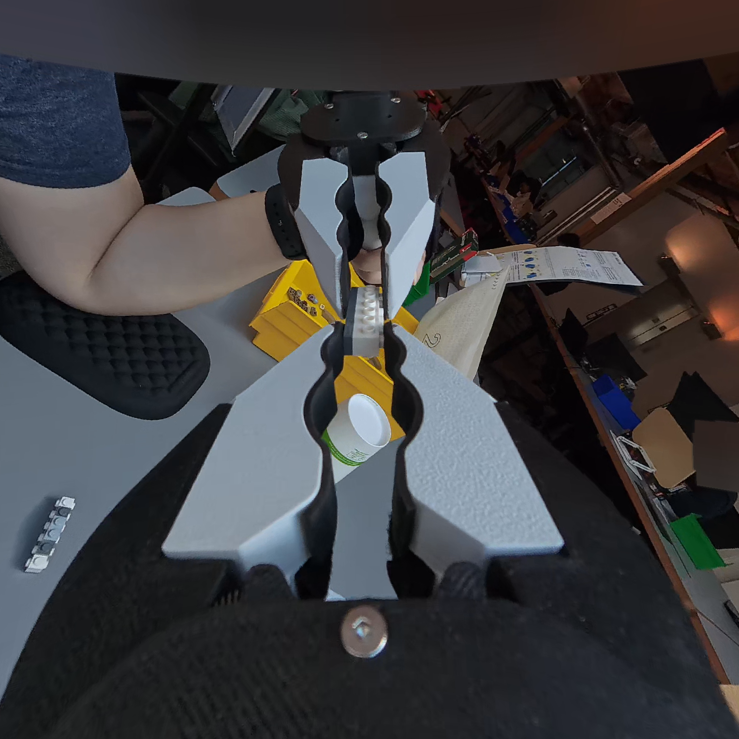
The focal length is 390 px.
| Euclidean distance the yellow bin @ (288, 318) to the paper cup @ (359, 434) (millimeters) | 185 |
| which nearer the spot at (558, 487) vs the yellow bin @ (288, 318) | spot at (558, 487) |
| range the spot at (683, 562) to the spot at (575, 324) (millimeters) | 1383 |
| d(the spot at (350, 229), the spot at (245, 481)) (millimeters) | 190 |
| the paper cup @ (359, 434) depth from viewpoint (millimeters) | 385 |
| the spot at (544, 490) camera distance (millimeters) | 74 |
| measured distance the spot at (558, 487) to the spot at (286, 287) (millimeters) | 538 |
